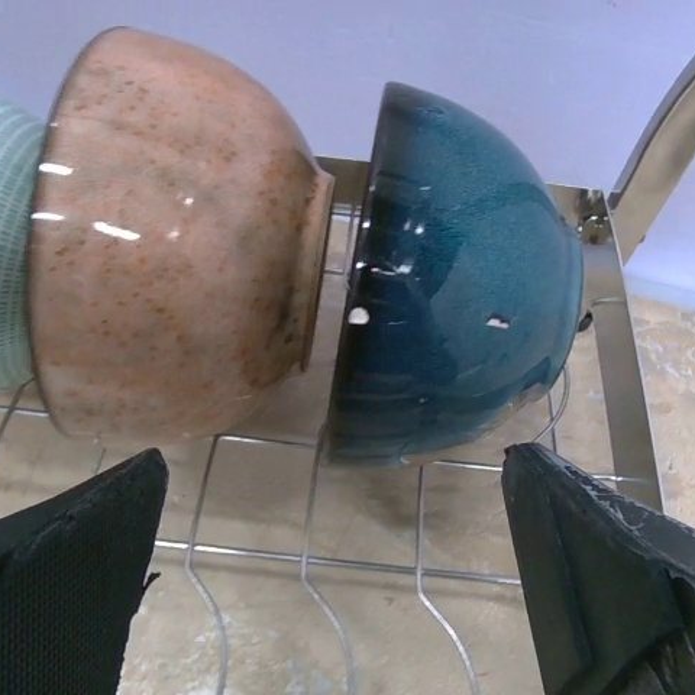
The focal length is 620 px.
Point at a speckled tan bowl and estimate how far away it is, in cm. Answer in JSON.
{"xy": [186, 188], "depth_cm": 14.9}
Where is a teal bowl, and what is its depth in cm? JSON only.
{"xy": [468, 274], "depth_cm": 15.6}
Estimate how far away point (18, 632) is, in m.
0.08
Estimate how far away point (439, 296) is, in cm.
15.4
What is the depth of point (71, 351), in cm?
14.9
